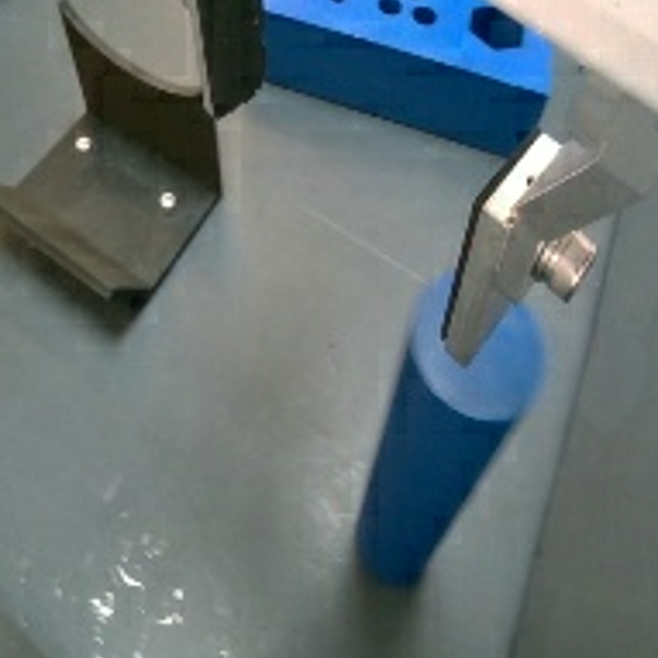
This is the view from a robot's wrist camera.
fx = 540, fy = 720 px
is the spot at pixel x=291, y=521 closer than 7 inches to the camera No
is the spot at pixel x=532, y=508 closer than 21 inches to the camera Yes
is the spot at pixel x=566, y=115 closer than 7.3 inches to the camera No
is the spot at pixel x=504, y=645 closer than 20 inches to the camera Yes
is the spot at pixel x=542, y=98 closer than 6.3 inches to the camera No
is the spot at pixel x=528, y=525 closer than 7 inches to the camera No
